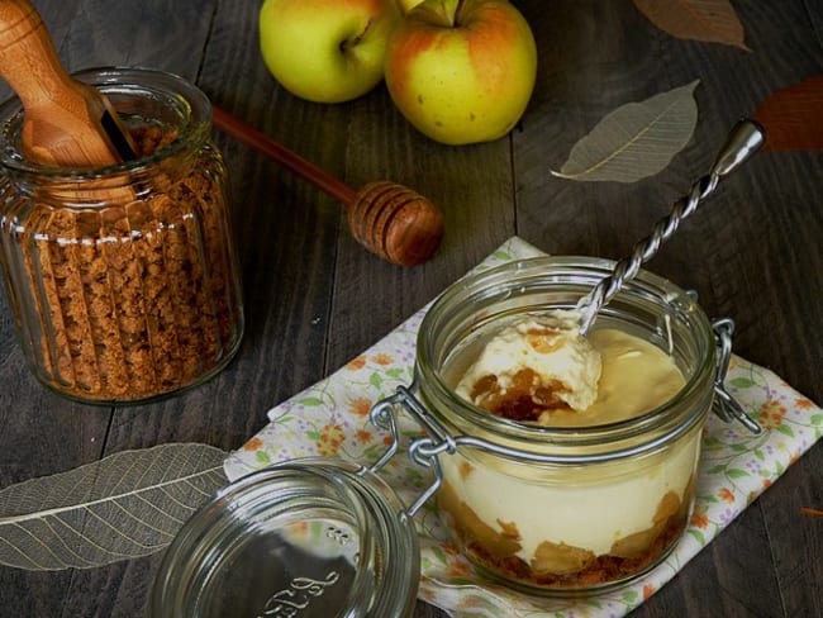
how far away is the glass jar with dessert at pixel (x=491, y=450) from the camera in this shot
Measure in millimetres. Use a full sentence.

Along the camera's viewing axis, the glass jar with dessert at pixel (x=491, y=450) is 565 mm out.

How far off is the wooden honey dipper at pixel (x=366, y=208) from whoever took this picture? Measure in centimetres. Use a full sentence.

The wooden honey dipper at pixel (x=366, y=208) lies at roughly 75.3 cm from the camera.

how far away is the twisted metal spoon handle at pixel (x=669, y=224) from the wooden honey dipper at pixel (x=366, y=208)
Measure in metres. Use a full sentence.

The twisted metal spoon handle at pixel (x=669, y=224) lies at a distance from the wooden honey dipper at pixel (x=366, y=208) of about 0.177 m.

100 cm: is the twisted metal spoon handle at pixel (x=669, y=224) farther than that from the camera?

Nope

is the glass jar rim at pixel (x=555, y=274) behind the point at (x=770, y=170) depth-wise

Nope

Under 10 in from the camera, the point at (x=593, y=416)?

Nope

